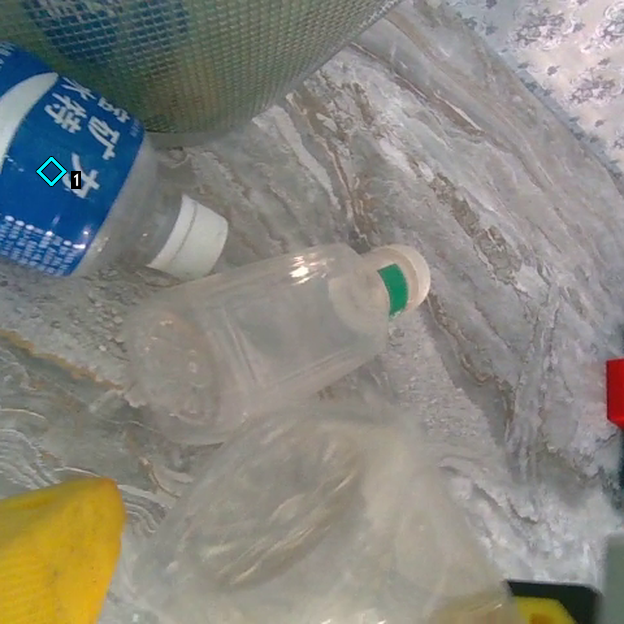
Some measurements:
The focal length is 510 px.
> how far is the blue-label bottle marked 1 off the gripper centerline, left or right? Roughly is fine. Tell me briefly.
Roughly 95 mm left.
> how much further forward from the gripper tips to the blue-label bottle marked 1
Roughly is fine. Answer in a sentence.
The blue-label bottle marked 1 is 81 mm ahead.
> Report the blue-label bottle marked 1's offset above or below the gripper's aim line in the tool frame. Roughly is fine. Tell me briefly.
A correction of 46 mm up.
